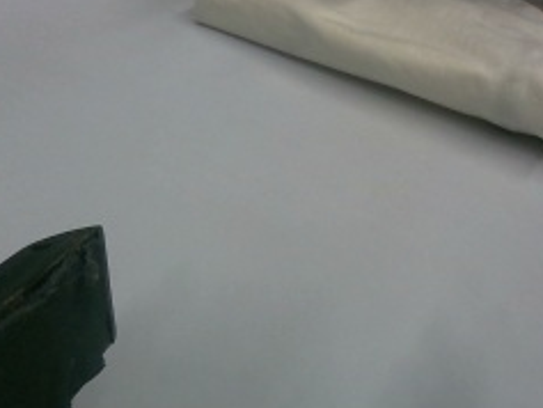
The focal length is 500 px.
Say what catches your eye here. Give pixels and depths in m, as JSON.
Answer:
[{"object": "cloth", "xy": [408, 33], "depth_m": 0.242}]

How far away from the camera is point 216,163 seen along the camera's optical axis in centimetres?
20.7

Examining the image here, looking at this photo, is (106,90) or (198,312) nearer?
(198,312)

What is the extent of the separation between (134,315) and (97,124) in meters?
0.100

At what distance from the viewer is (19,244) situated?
0.175 m

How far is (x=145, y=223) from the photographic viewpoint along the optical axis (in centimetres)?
18.3

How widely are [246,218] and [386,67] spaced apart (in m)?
0.111

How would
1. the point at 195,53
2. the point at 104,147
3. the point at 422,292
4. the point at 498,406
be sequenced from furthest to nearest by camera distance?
the point at 195,53
the point at 104,147
the point at 422,292
the point at 498,406

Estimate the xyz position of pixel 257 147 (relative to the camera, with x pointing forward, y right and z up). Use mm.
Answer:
(216, -5, 24)

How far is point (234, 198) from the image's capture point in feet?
0.635

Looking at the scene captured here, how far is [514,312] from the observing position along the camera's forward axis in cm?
16.1

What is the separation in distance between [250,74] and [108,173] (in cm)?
9.4

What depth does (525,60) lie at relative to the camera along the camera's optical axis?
0.216 meters

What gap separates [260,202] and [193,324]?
0.186 ft

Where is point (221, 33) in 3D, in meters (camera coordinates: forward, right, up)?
(0.285, -0.027, 0.095)

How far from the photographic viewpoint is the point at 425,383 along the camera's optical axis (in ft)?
0.468

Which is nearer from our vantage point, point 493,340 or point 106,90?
point 493,340

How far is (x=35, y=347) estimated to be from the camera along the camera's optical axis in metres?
0.067
